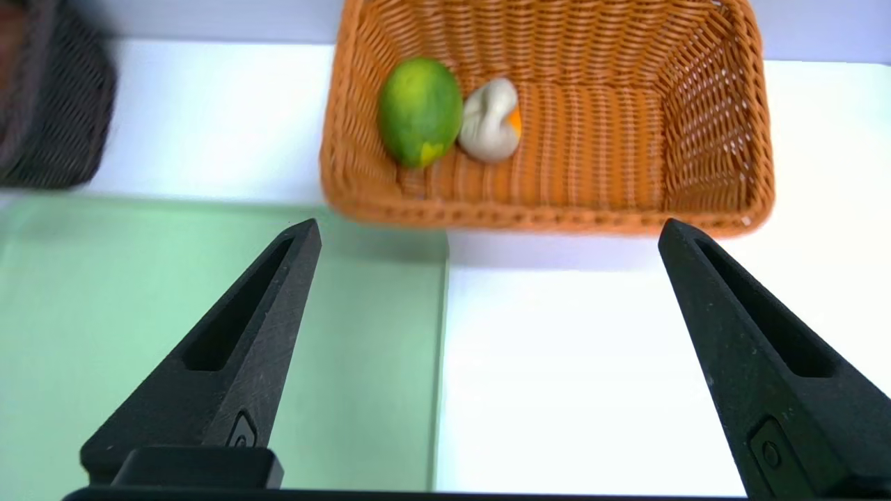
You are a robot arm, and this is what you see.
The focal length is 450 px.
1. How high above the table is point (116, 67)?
0 mm.
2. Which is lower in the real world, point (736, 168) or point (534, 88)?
Point (534, 88).
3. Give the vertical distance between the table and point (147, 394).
292 mm.
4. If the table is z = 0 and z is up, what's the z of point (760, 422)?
279 mm.
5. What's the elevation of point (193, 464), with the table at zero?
302 mm.
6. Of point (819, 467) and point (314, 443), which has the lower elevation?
Point (314, 443).
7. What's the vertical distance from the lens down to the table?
362 mm.
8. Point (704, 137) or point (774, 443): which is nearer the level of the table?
Point (704, 137).
